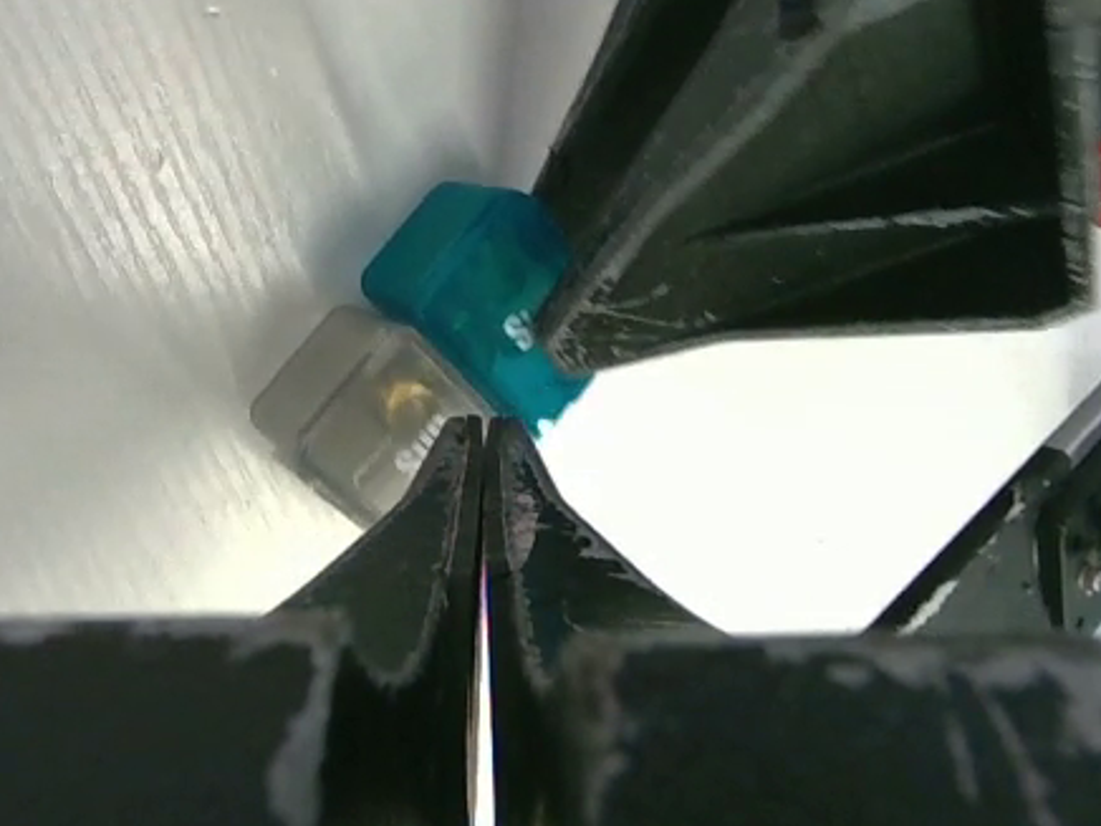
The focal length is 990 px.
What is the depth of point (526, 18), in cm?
17.9
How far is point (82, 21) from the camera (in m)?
0.135
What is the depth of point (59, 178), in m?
0.137
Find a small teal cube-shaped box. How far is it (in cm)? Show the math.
Location: (468, 269)
Endpoints: (447, 358), (558, 230)
Size in the image = √((558 − 447)² + (358 − 230)²) = 169 px
Actual size ≈ 2.8 cm
Distance from the camera = focal length × actual size ÷ size in the image = 990 × 2.8 ÷ 169 = 16.4 cm
